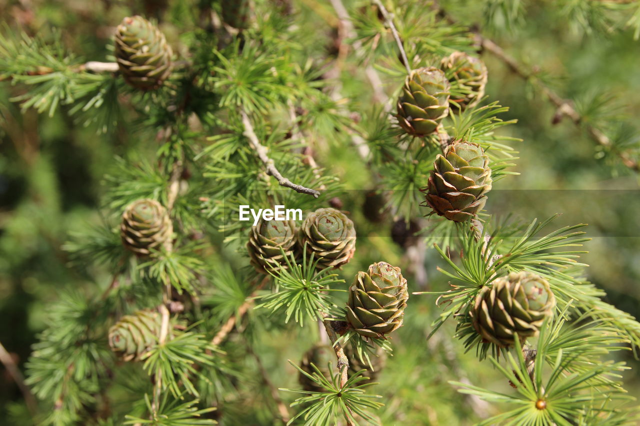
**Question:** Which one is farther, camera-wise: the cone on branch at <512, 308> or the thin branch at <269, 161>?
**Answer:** thin branch

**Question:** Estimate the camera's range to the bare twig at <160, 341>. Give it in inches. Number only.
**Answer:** 8.7

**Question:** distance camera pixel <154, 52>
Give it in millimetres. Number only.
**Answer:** 233

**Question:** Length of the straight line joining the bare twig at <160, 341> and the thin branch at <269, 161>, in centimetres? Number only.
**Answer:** 8.0

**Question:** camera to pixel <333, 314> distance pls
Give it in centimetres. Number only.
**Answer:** 19.2

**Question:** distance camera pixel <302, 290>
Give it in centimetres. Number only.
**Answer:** 18.8

